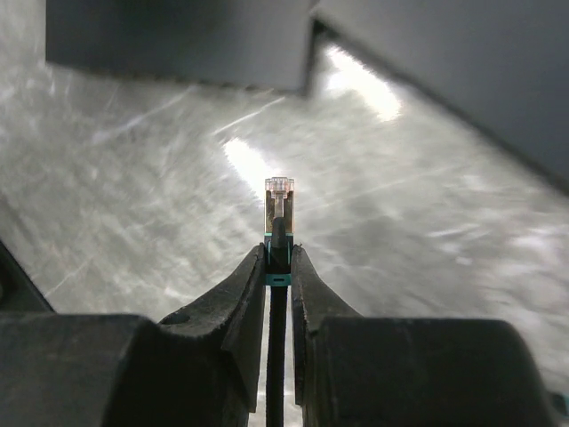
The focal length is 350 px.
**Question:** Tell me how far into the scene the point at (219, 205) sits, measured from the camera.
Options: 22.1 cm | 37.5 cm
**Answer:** 22.1 cm

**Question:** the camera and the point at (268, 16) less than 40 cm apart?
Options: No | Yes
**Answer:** Yes

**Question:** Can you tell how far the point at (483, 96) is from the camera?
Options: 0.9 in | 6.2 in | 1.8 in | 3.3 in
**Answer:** 6.2 in

